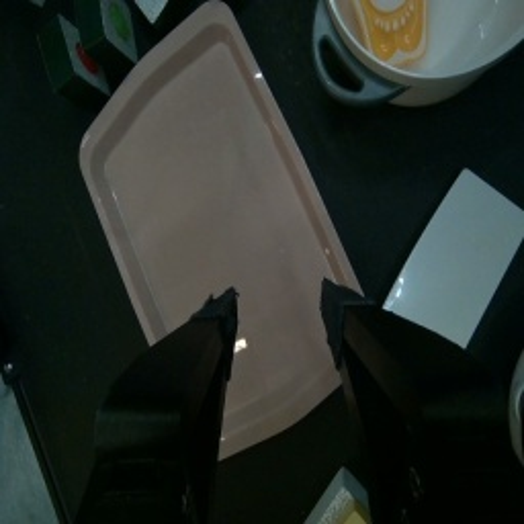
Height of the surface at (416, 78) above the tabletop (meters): 0.053
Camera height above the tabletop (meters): 0.226
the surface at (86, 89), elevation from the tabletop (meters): 0.020
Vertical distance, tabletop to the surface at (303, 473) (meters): 0.000
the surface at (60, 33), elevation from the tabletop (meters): 0.036
